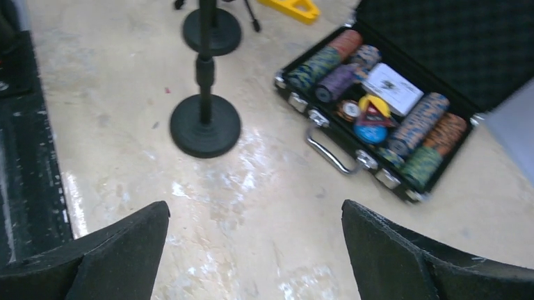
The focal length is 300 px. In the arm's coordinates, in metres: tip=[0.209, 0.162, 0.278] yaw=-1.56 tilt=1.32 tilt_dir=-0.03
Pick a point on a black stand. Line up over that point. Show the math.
Black stand: pixel (204, 123)
Where the gripper would land: (224, 292)
Gap right in the picture ≈ -0.042 m
Gap up in the picture ≈ 0.231 m
Picture right, in the arm's axes = (cos(yaw), sin(yaw)) = (cos(-1.56), sin(-1.56)) = (0.011, -1.000)
Picture up, in the arm's axes = (-sin(yaw), cos(yaw)) = (1.000, 0.011)
Move = gap right × picture right + gap up × picture up = -0.042 × (0.011, -1.000) + 0.231 × (1.000, 0.011) = (0.231, 0.045) m
New position = tip + move = (0.209, 0.162) + (0.231, 0.045) = (0.440, 0.207) m
Length of the move = √(0.231² + 0.045²) = 0.235 m
Lined up before the move (within 0.02 m)? 0.235 ≥ 0.02, so no
